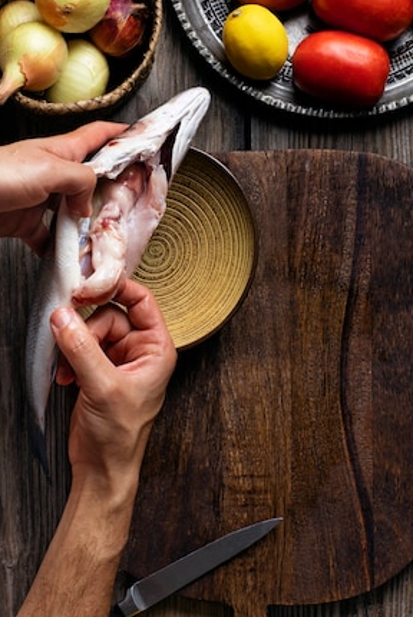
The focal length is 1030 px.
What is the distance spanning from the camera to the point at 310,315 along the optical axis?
1.28 metres

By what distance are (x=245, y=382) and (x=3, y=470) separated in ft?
1.10

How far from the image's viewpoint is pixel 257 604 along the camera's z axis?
1.28 m

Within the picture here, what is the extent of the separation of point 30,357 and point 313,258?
1.24 feet

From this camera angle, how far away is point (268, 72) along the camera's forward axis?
1.26 metres

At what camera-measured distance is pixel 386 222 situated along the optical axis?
4.20 feet

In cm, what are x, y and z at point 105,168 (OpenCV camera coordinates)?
(-11, -15, 111)

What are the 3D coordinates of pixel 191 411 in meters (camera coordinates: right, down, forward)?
(-0.02, 0.13, 1.28)

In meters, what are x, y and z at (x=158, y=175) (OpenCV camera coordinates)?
(-0.05, -0.15, 1.14)

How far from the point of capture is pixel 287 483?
4.22ft

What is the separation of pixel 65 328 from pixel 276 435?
14.2 inches

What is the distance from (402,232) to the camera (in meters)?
1.28

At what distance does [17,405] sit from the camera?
1326 mm

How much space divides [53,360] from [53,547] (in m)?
0.20

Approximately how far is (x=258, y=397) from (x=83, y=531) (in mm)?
296

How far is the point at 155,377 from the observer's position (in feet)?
3.64

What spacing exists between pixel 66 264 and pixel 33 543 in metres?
0.42

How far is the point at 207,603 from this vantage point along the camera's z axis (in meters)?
1.29
